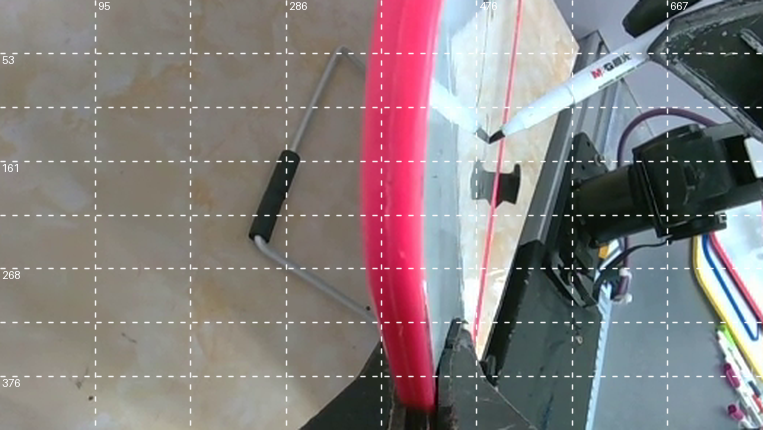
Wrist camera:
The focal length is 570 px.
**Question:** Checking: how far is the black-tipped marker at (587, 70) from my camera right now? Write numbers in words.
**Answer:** Twenty-one centimetres

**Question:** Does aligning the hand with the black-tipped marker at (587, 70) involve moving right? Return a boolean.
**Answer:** True

